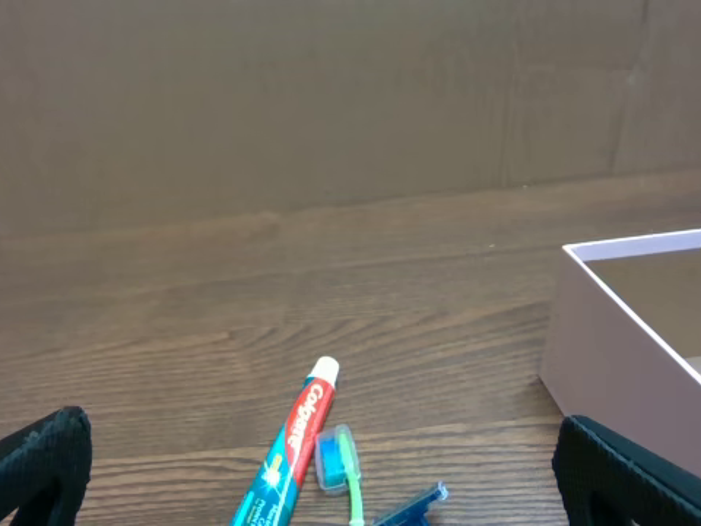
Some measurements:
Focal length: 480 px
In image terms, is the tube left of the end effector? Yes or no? yes
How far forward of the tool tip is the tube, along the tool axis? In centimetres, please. 10.0
